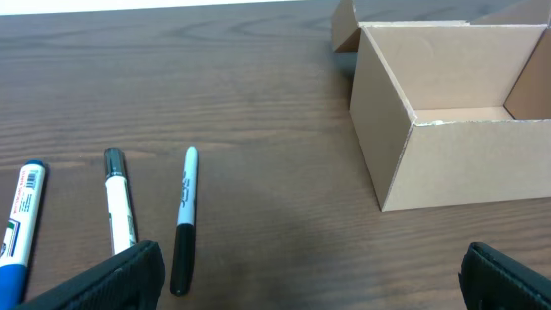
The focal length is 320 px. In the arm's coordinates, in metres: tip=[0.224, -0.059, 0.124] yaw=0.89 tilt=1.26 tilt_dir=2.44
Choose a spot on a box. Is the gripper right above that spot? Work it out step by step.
Box: at (488, 104)
Going straight down, the gripper lands: below the picture
Error right in the picture ≈ 0.220 m
Error up in the picture ≈ 0.265 m
Picture right, in the arm's axes = (cos(yaw), sin(yaw)) = (cos(0.89), sin(0.89)) = (0.629, 0.777)
Picture up, in the arm's axes = (-sin(yaw), cos(yaw)) = (-0.777, 0.629)
Move = error right * picture right + error up * picture up = 0.220 * (0.629, 0.777) + 0.265 * (-0.777, 0.629) = (-0.068, 0.338) m
New position = tip + move = (0.224, -0.059) + (-0.068, 0.338) = (0.156, 0.279) m
Distance to move = sqrt((-0.068)^2 + 0.338^2) = 0.345 m
Lined up (within 0.02 m)? 0.345 >= 0.02, so no
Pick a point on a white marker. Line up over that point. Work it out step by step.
White marker: at (121, 218)
Going straight down, the gripper lands: below the picture
Error right in the picture ≈ -0.133 m
Error up in the picture ≈ 0.088 m
Picture right, in the arm's axes = (cos(yaw), sin(yaw)) = (cos(0.89), sin(0.89)) = (0.629, 0.777)
Picture up, in the arm's axes = (-sin(yaw), cos(yaw)) = (-0.777, 0.629)
Move = error right * picture right + error up * picture up = -0.133 * (0.629, 0.777) + 0.088 * (-0.777, 0.629) = (-0.152, -0.048) m
New position = tip + move = (0.224, -0.059) + (-0.152, -0.048) = (0.072, -0.107) m
Distance to move = sqrt((-0.152)^2 + (-0.048)^2) = 0.159 m
Lined up before moving (within 0.02 m)? 0.159 >= 0.02, so no
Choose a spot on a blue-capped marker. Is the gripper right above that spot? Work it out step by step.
Blue-capped marker: at (7, 287)
Going straight down, the gripper lands: below the picture
Error right in the picture ≈ -0.184 m
Error up in the picture ≈ 0.038 m
Picture right, in the arm's axes = (cos(yaw), sin(yaw)) = (cos(0.89), sin(0.89)) = (0.629, 0.777)
Picture up, in the arm's axes = (-sin(yaw), cos(yaw)) = (-0.777, 0.629)
Move = error right * picture right + error up * picture up = -0.184 * (0.629, 0.777) + 0.038 * (-0.777, 0.629) = (-0.145, -0.119) m
New position = tip + move = (0.224, -0.059) + (-0.145, -0.119) = (0.079, -0.178) m
Distance to move = sqrt((-0.145)^2 + (-0.119)^2) = 0.188 m
Lined up (within 0.02 m)? 0.188 >= 0.02, so no
